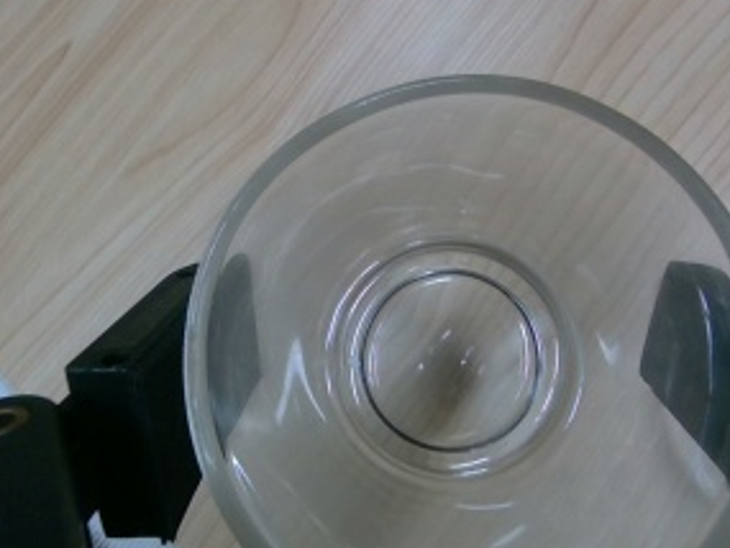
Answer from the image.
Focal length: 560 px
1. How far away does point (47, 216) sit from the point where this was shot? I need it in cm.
About 21.7 centimeters
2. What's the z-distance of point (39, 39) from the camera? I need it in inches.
About 9.1 inches
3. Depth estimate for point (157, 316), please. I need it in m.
About 0.079 meters
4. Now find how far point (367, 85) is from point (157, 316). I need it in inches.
About 6.0 inches
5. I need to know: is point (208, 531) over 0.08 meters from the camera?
Yes
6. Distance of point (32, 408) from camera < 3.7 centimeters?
No
